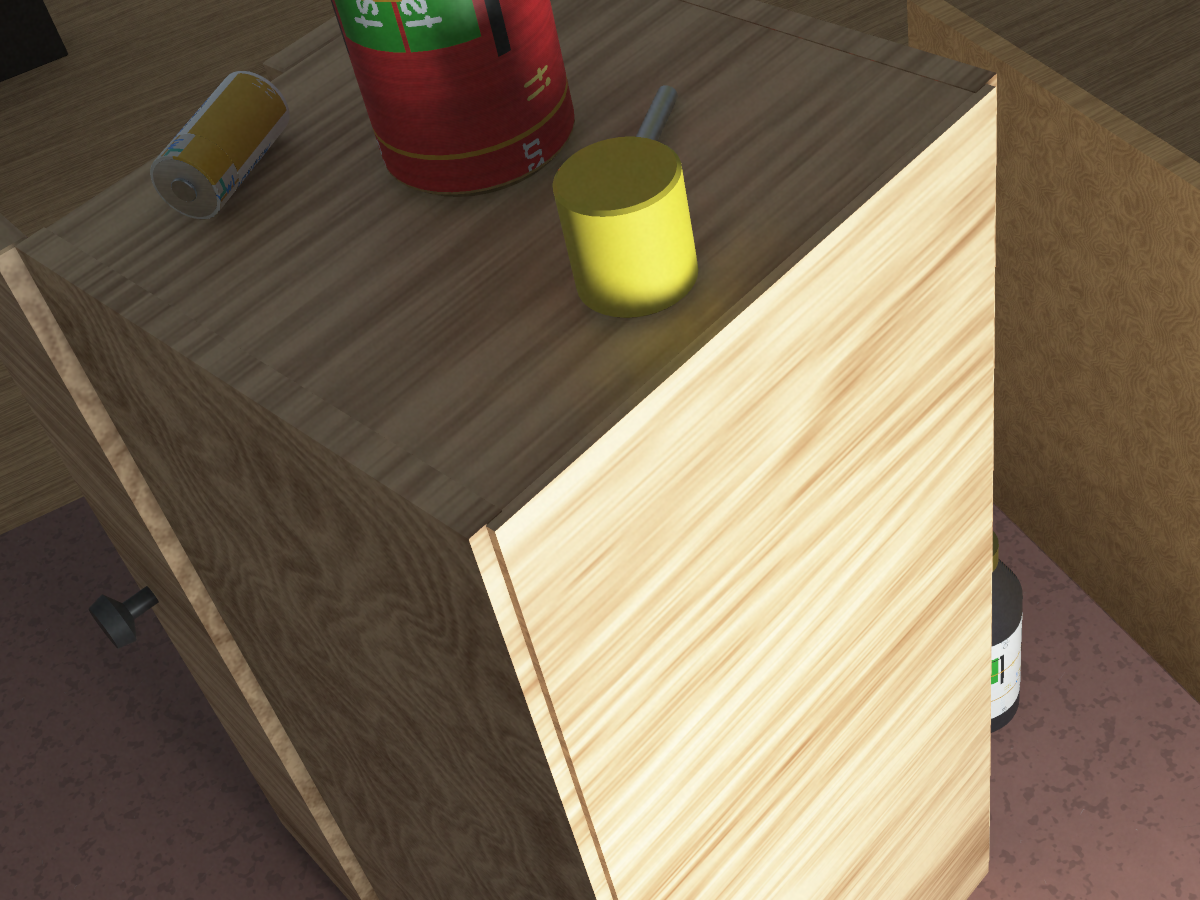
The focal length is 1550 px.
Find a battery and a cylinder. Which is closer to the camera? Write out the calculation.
Battery: at (220, 145), depth ≈ 51.0 cm
Cylinder: at (627, 226), depth ≈ 42.2 cm
Depths: 42.2 < 51.0
Answer: cylinder
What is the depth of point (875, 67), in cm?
51.4
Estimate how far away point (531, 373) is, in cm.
43.7
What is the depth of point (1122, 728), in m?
0.894
